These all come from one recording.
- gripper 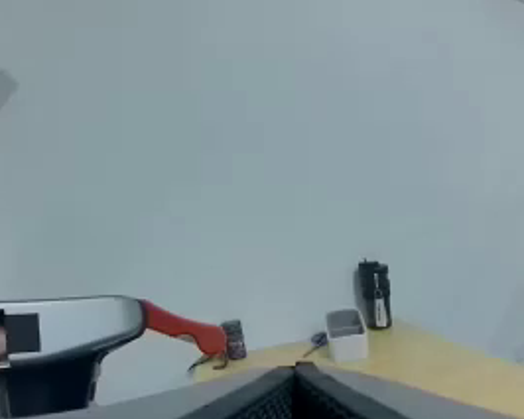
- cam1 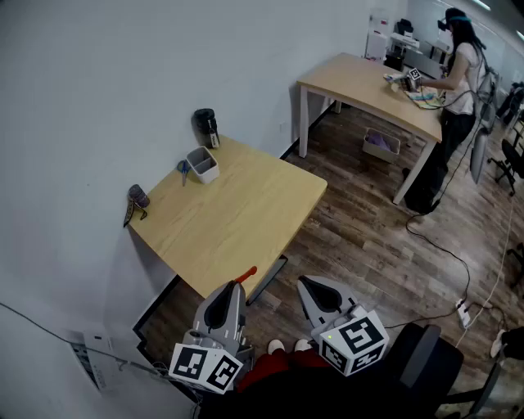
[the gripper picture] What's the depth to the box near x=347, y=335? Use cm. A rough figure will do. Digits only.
66
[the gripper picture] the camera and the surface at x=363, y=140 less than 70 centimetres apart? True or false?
false
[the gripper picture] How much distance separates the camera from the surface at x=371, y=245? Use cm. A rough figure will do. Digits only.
86
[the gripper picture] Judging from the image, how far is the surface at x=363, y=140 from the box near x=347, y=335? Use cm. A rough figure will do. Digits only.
58
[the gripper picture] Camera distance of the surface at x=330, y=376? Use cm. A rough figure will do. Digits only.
9
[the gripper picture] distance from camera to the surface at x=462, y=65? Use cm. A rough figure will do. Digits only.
99
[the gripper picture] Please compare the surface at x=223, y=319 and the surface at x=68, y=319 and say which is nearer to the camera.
surface at x=68, y=319
